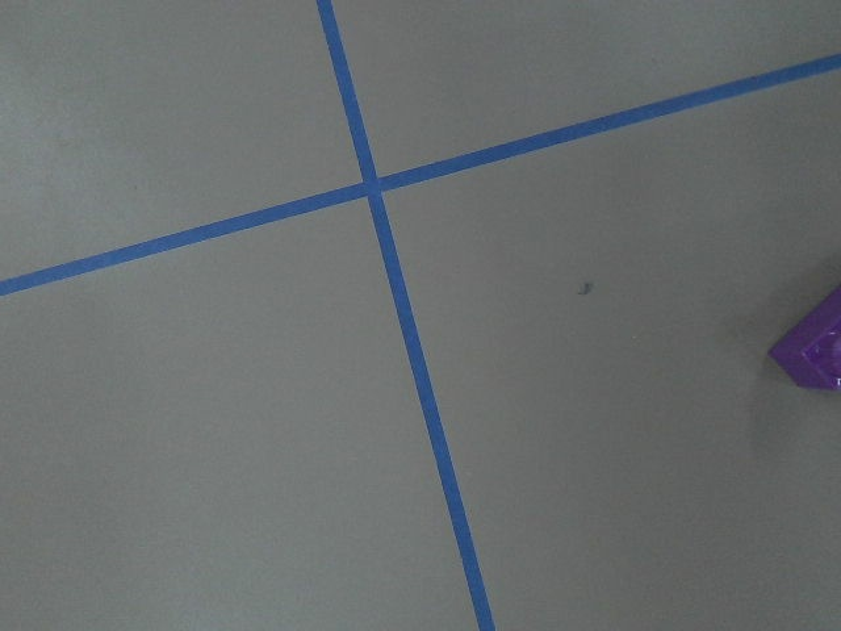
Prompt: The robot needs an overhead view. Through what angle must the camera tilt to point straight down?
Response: 4°

